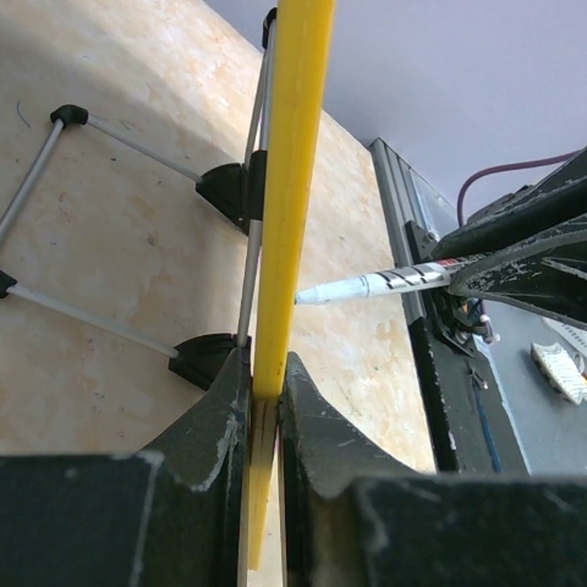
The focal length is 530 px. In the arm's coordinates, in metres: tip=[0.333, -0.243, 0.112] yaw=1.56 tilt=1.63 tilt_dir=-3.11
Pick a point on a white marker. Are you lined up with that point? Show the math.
White marker: at (426, 275)
Spot straight below the gripper: (104, 489)
Offset right in the image ≈ 0.065 m
Offset up in the image ≈ 0.062 m
Image right, in the arm's axes = (cos(yaw), sin(yaw)) = (cos(1.56), sin(1.56)) = (0.011, 1.000)
Image up, in the arm's axes = (-sin(yaw), cos(yaw)) = (-1.000, 0.011)
Move = offset right × image right + offset up × image up = 0.065 × (0.011, 1.000) + 0.062 × (-1.000, 0.011) = (-0.061, 0.066) m
Goal = tip + move = (0.333, -0.243) + (-0.061, 0.066) = (0.272, -0.177) m
Distance to move = √((-0.061)² + 0.066²) = 0.090 m
Lined up (within 0.02 m)? 0.090 ≥ 0.02, so no
